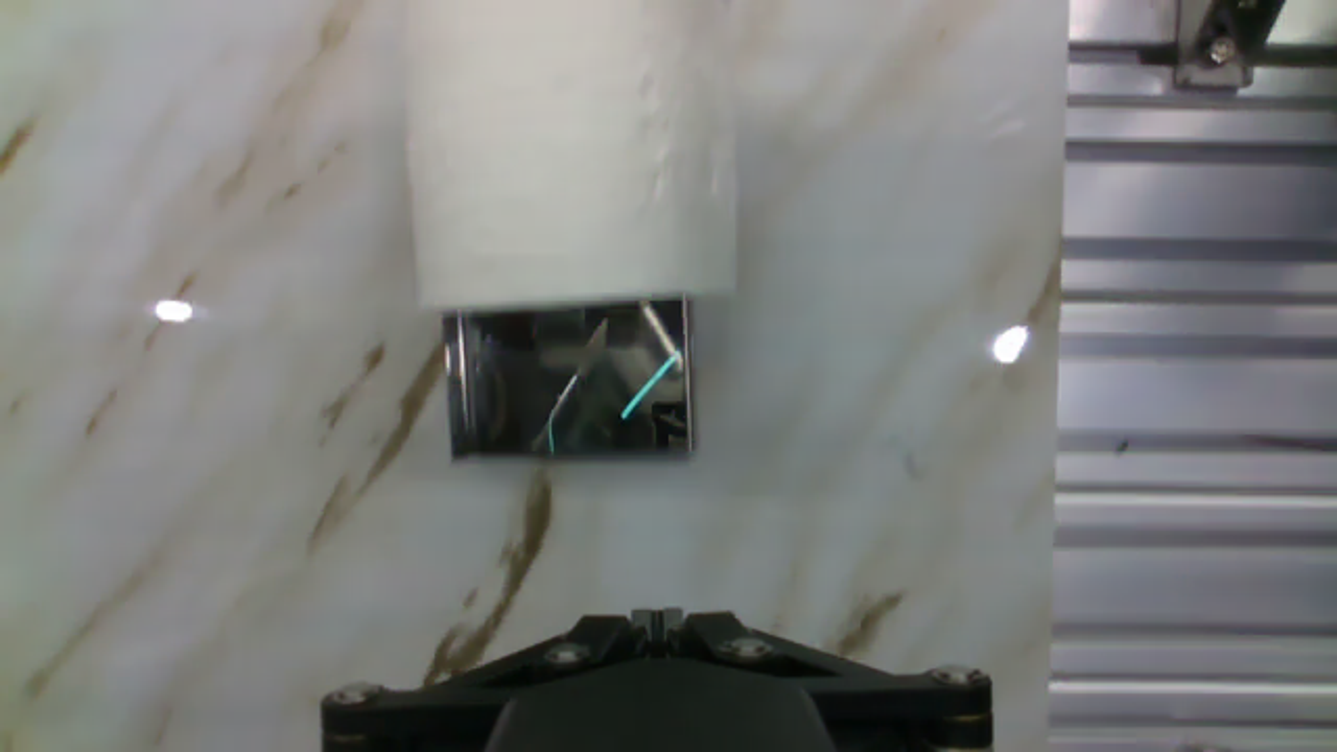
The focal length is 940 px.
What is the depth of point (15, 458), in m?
0.404
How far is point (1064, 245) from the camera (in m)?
0.396
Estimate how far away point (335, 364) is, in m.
0.401
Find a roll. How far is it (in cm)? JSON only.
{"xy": [573, 178], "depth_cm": 28.6}
